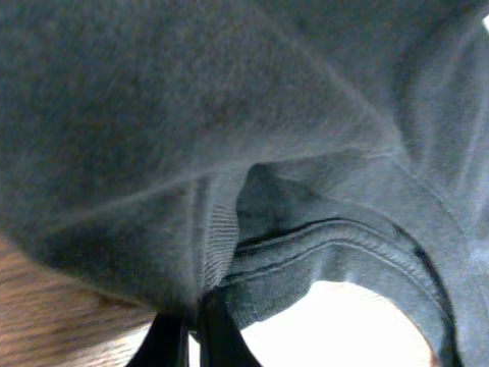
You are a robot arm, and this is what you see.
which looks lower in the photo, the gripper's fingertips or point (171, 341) Point (171, 341).
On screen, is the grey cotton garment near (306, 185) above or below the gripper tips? Above.
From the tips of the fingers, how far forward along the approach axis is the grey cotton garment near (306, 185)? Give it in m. 0.04 meters.
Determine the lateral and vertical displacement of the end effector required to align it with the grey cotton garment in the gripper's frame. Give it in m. Right by 0.04 meters and up by 0.02 meters.
